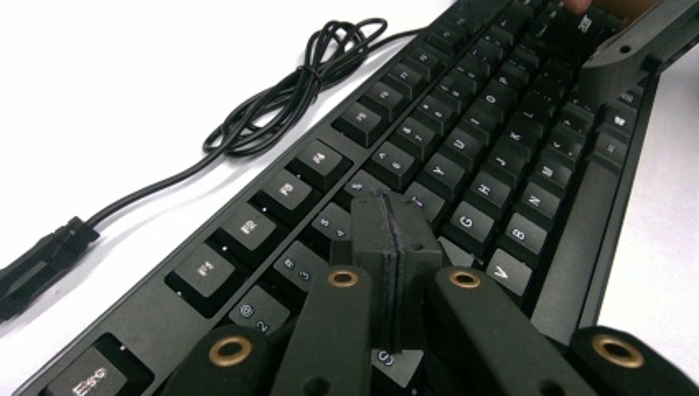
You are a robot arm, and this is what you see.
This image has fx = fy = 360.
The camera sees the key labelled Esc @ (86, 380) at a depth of 90 millimetres.
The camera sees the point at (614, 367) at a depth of 50 millimetres.
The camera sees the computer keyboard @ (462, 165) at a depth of 149 millimetres.
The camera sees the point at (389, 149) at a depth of 145 millimetres.
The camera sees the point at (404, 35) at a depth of 220 millimetres.
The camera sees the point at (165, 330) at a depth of 101 millimetres.
